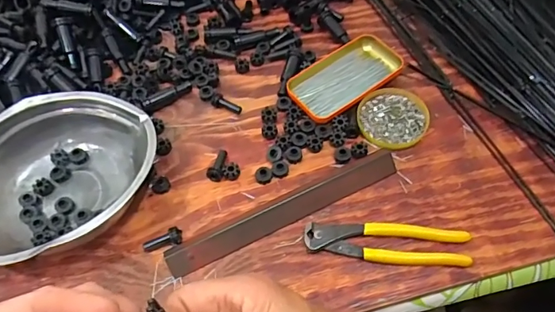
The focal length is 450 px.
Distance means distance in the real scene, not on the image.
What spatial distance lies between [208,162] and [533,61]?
0.420 metres

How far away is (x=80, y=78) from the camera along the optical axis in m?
0.596

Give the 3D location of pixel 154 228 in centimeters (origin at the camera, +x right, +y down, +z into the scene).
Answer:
(-13.3, 7.9, 49.8)

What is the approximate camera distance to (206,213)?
50.0 cm

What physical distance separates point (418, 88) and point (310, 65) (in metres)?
0.142

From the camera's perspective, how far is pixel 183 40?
2.106ft

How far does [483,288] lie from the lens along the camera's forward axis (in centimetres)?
46.4

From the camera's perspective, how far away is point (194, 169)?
0.535 metres

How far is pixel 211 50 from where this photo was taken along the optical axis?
24.43 inches

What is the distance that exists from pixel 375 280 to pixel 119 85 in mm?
401

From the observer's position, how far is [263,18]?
2.186ft

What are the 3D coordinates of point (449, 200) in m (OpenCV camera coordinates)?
(0.190, 0.049, 0.492)

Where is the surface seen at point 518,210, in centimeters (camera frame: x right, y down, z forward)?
(25.9, 5.9, 47.8)

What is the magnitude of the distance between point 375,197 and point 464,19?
0.289 m

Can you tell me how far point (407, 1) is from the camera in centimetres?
65.6

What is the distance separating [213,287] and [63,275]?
0.292m

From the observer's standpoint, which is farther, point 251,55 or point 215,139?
point 251,55

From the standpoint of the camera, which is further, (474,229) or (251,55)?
(251,55)

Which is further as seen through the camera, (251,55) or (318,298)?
(251,55)

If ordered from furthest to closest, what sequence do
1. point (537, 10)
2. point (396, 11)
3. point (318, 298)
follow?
point (396, 11) → point (537, 10) → point (318, 298)

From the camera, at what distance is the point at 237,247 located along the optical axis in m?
0.474

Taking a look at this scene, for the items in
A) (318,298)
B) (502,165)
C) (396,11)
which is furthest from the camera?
(396,11)

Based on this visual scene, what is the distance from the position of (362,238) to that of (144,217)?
23.6 cm
